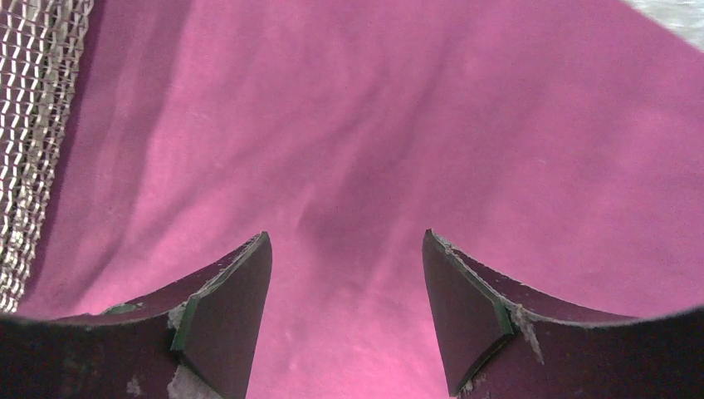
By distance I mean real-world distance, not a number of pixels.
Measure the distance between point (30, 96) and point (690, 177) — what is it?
0.323m

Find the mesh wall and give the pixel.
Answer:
(33, 125)

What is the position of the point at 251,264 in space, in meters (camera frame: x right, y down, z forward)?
(-0.032, 0.021, 0.117)

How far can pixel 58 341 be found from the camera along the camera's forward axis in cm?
4.4

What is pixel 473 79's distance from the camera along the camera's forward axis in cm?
17.6

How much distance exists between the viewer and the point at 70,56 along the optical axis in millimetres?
159

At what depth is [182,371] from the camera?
0.070 meters

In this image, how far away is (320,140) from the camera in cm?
17.8

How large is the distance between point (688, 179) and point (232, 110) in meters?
0.242

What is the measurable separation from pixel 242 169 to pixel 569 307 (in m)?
0.149

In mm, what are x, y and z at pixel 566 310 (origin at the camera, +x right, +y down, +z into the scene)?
(44, 22, 72)

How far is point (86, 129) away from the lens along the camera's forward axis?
17.1 cm

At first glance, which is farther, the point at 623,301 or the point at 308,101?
the point at 623,301

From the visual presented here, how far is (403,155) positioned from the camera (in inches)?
7.15

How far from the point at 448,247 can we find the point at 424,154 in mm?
71

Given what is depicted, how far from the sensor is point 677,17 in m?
0.176

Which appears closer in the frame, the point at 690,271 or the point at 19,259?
the point at 19,259

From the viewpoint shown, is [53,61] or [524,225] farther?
[524,225]
